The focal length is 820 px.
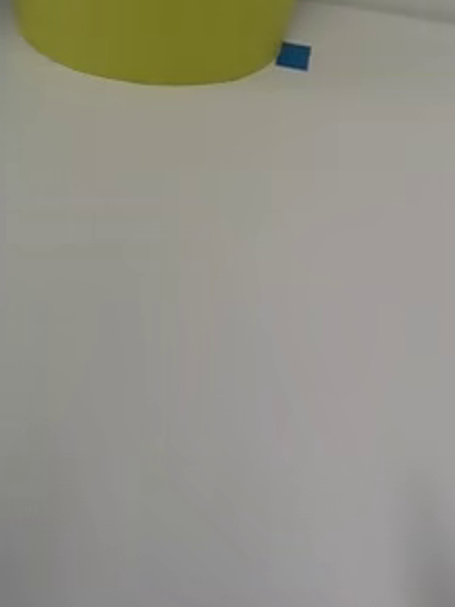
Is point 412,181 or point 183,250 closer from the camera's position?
point 183,250

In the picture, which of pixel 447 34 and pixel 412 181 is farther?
pixel 447 34

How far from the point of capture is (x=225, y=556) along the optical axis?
0.709 feet

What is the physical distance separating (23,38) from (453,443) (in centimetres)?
32.4

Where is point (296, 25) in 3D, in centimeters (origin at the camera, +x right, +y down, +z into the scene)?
(4.5, -18.0, 51.3)

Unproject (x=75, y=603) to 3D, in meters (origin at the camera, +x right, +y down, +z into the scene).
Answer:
(-0.035, 0.070, 0.201)

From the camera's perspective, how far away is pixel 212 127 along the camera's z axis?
391 millimetres

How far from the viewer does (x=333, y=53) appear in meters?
0.486

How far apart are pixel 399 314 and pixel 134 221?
108 millimetres

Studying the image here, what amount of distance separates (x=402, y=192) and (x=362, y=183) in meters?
0.018

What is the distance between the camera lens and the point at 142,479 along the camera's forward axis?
0.756ft

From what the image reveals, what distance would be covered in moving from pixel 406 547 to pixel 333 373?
64 millimetres

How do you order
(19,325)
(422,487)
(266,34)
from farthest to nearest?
1. (266,34)
2. (19,325)
3. (422,487)

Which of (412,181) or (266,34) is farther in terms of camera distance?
(266,34)

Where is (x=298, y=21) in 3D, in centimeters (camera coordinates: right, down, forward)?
(4.7, -18.5, 52.0)

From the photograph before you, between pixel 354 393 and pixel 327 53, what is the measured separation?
0.933 feet

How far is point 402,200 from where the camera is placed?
362 millimetres

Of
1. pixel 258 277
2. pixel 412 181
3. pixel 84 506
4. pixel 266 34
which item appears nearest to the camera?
pixel 84 506

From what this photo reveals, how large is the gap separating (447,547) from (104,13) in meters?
0.293

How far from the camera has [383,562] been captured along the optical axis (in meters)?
0.222

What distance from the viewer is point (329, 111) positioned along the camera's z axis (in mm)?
423

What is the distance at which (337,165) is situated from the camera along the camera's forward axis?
0.380 meters

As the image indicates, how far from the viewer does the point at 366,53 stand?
49.3cm
